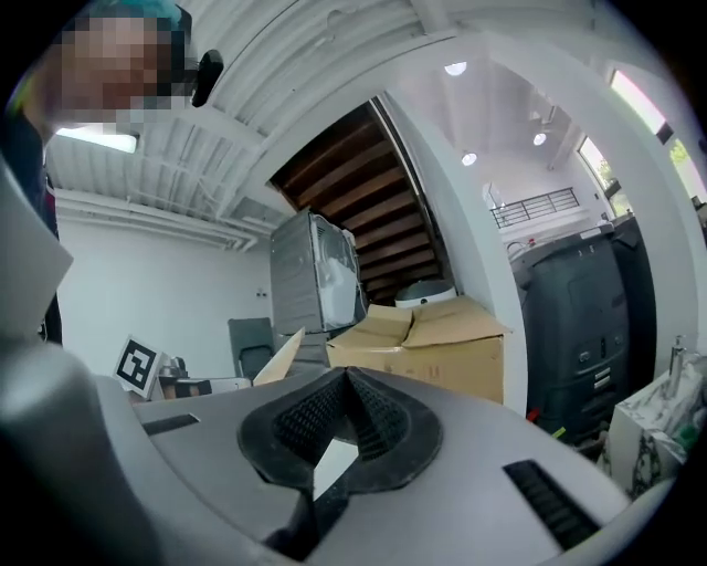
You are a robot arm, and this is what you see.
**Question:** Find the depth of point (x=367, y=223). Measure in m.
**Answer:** 1.82

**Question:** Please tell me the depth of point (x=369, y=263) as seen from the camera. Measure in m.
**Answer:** 2.25

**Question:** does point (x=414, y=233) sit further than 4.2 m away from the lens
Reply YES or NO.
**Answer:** NO

